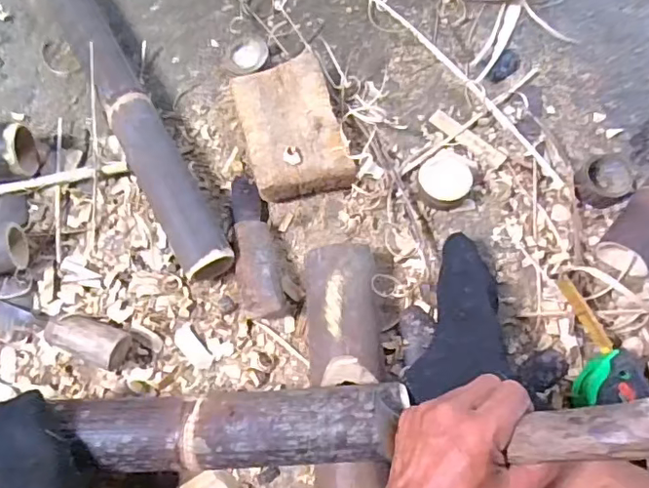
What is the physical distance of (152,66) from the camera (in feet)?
2.286

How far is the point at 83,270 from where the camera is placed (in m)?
0.621

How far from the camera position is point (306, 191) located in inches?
24.70

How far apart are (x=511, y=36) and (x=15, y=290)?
68.8 centimetres

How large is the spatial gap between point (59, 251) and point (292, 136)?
0.978 feet

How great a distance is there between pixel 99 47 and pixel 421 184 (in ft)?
1.379

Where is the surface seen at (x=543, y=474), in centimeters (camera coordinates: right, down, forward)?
(14.9, 15.7, 37.1)

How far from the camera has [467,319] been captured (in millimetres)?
536

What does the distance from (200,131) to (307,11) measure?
0.227 m

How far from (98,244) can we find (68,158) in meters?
0.114

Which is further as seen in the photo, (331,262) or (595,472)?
(331,262)

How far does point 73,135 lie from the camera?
2.186 feet

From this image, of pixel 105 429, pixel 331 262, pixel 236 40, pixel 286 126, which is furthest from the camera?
pixel 236 40

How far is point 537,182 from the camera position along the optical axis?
2.180 ft

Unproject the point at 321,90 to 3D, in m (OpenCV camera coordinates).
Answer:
(-0.004, -0.184, 0.651)

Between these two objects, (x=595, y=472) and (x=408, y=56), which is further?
(x=408, y=56)

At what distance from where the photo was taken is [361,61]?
0.718 m

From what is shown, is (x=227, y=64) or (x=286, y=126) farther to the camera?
(x=227, y=64)

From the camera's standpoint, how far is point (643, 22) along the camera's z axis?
73.6 cm

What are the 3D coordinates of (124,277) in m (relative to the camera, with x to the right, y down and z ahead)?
(-0.226, 0.038, 0.616)

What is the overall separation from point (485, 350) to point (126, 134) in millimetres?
451

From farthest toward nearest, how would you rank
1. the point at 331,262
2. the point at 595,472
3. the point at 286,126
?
the point at 286,126 > the point at 331,262 > the point at 595,472

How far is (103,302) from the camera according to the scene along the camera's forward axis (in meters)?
0.605
